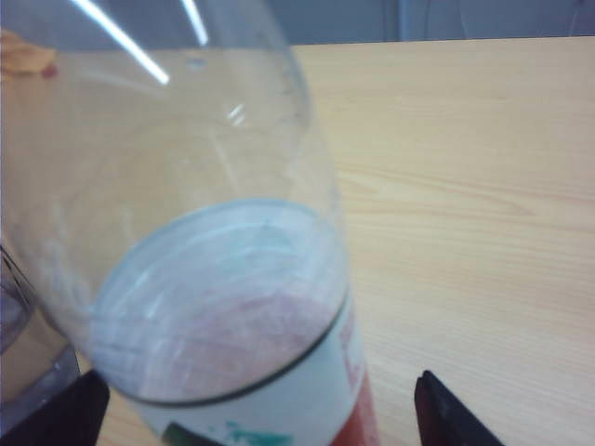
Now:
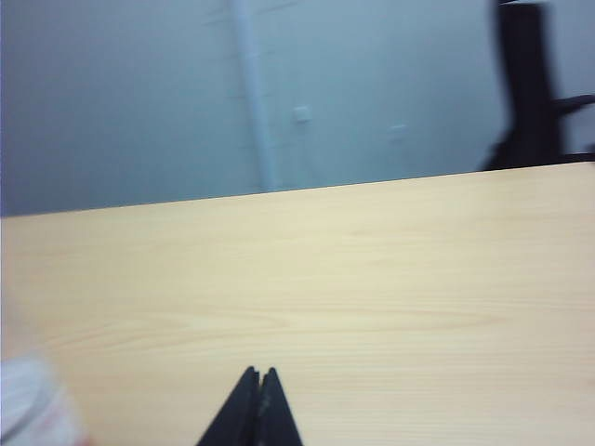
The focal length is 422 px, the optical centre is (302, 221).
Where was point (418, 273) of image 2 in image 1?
out of view
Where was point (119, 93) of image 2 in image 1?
out of view
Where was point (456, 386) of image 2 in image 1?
out of view
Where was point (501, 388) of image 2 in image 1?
out of view
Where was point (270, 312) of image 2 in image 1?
[488, 193]
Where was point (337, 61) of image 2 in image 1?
out of view
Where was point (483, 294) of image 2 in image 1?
out of view
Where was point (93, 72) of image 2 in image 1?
out of view
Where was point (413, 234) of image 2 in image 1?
out of view
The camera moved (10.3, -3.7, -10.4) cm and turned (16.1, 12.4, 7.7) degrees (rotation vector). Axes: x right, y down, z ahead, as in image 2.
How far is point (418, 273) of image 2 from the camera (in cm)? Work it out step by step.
Same point in image 1: out of view, so can't triangulate
Depth ≈ 45.4 cm
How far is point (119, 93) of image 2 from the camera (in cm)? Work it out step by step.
Same point in image 1: out of view, so can't triangulate
Depth ≈ 200.0 cm
